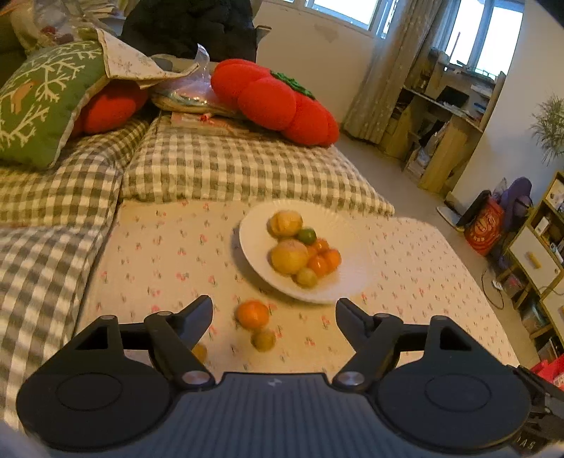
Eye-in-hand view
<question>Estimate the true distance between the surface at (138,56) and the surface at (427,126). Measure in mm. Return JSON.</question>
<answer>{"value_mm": 2467}</answer>
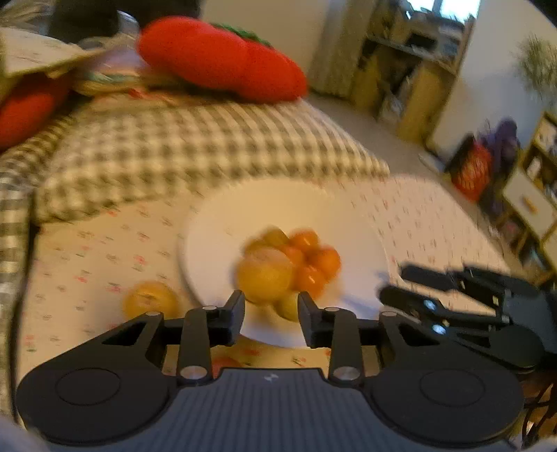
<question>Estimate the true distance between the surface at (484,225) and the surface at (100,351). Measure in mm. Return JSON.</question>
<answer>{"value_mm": 1669}</answer>
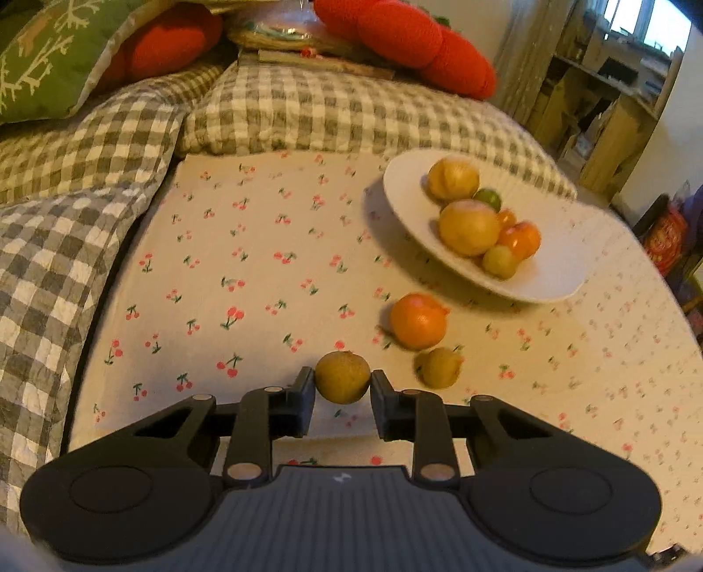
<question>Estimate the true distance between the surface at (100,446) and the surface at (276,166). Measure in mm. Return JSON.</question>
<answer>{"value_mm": 320}</answer>
